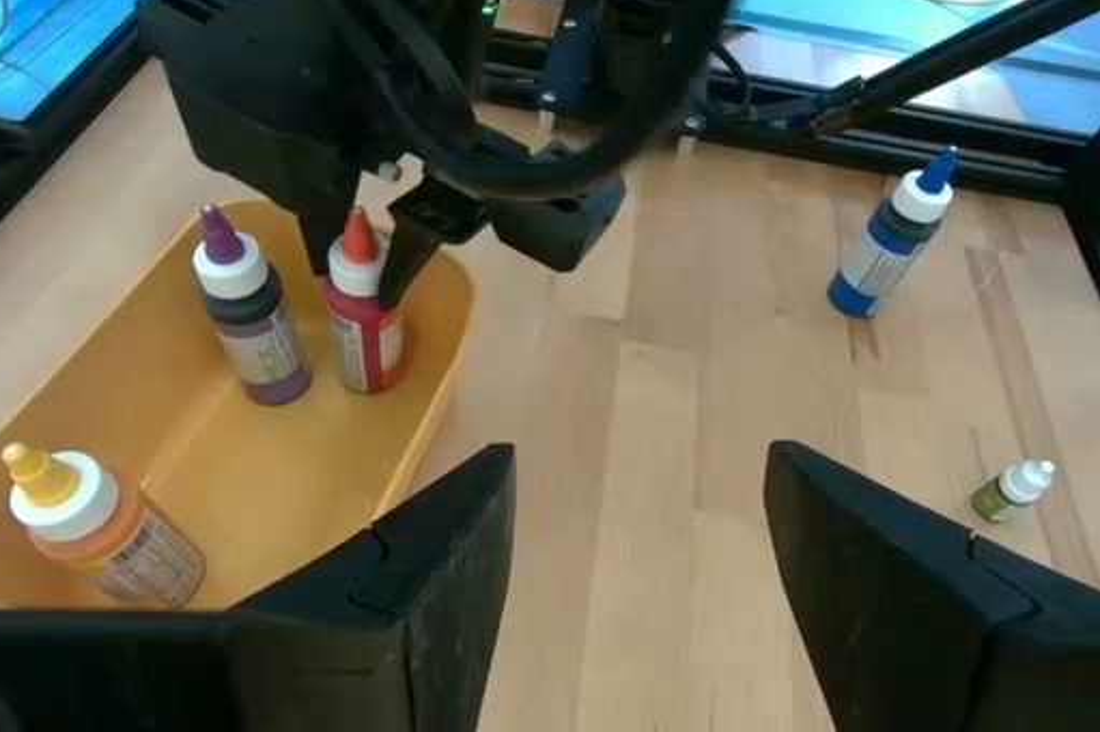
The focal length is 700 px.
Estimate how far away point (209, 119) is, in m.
0.20
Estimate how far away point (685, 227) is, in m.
0.48
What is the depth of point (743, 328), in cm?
43.1
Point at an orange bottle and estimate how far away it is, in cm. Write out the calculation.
Location: (100, 528)
Opposite edges: (69, 566), (121, 487)
Span in the image = √((121 - 69)² + (566 - 487)²) = 95 px
Actual span ≈ 3.1 cm
Distance = focal length × actual span / span in the image = 700 × 3.1 / 95 = 22.8 cm
